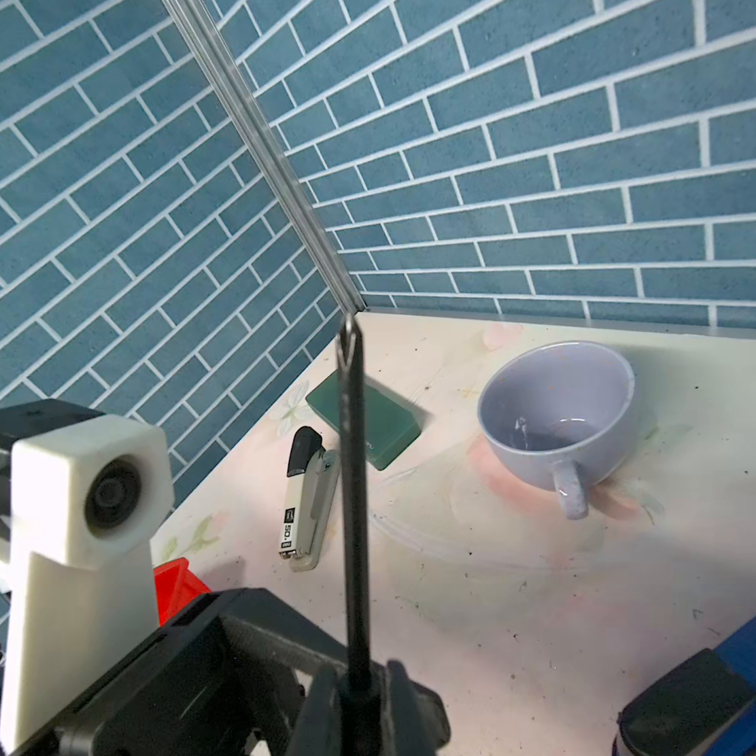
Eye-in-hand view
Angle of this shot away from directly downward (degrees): 59
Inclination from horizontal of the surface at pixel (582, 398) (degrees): 70
